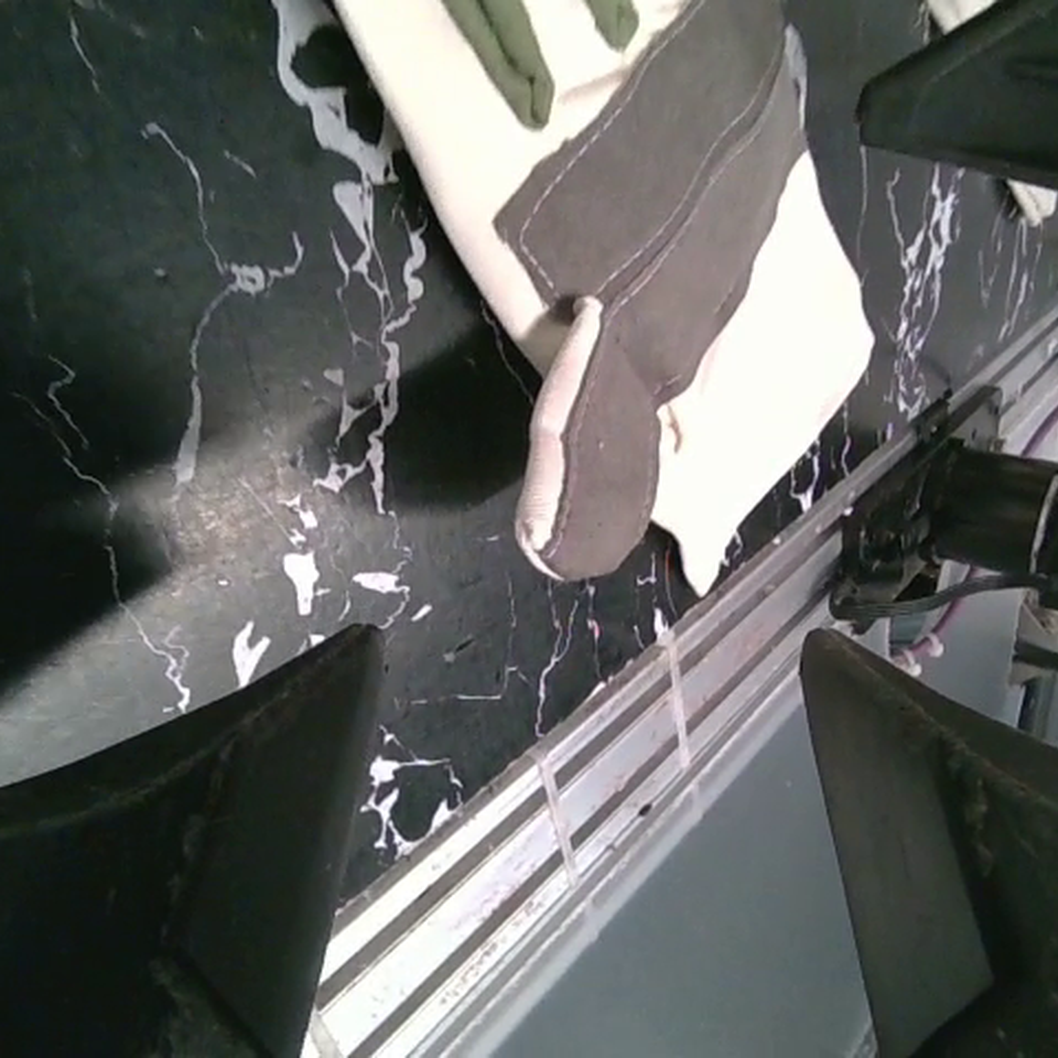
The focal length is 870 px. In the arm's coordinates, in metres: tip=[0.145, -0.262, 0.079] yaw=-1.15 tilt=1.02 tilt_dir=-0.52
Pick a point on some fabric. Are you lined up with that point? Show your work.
Fabric: at (697, 395)
Where the gripper would land if lowered vertically: (348, 559)
Error right in the picture ≈ 0.120 m
Error up in the picture ≈ 0.019 m
Picture right, in the arm's axes = (cos(yaw), sin(yaw)) = (cos(-1.15), sin(-1.15)) = (0.408, -0.913)
Picture up, in the arm's axes = (-sin(yaw), cos(yaw)) = (0.913, 0.408)
Move = error right × picture right + error up × picture up = 0.120 × (0.408, -0.913) + 0.019 × (0.913, 0.408) = (0.066, -0.102) m
Target = tip + move = (0.145, -0.262) + (0.066, -0.102) = (0.211, -0.364) m
Distance to move = √(0.066² + (-0.102)²) = 0.121 m
Lined up (within 0.02 m)? 0.121 ≥ 0.02, so no
